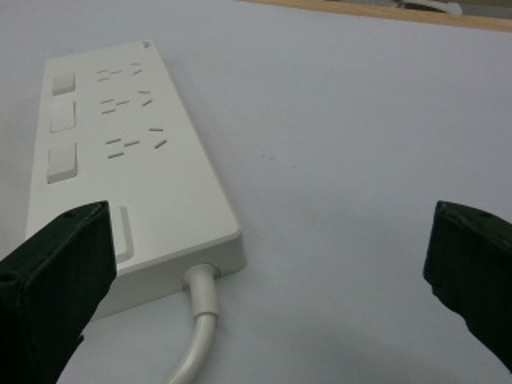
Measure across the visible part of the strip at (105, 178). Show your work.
True size ≈ 8.4 cm
Edges: (29, 205), (201, 145)
Apparent size = √((201 - 29)² + (205 - 145)²) = 182 px
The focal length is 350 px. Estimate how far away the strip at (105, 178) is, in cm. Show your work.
Depth = focal length × true size / apparent size = 350 × 8.4 / 182 = 16.2 cm
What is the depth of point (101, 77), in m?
0.238
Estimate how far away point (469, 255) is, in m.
0.078
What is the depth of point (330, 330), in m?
0.132
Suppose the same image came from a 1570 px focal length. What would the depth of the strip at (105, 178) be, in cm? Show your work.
Depth = focal length × true size / apparent size = 1570 × 8.4 / 182 = 72.5 cm
